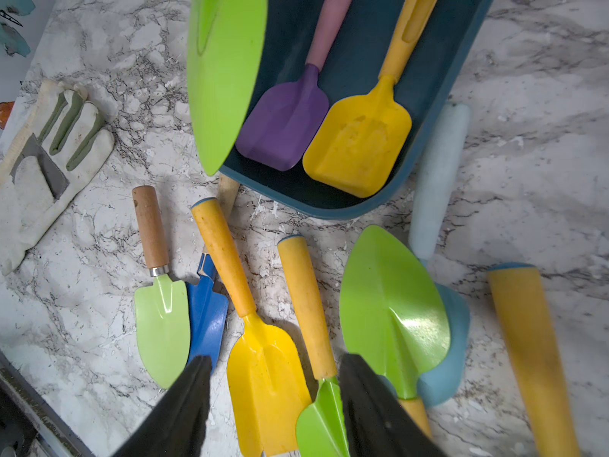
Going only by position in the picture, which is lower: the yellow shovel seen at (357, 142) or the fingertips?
the fingertips
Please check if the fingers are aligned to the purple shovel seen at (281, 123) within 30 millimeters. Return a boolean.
false
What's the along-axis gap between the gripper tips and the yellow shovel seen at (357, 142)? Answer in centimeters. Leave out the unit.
16
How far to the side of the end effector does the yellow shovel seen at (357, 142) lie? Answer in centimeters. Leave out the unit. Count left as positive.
-7
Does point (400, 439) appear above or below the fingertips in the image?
below
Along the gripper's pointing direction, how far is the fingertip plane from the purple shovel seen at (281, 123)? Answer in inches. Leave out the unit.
8
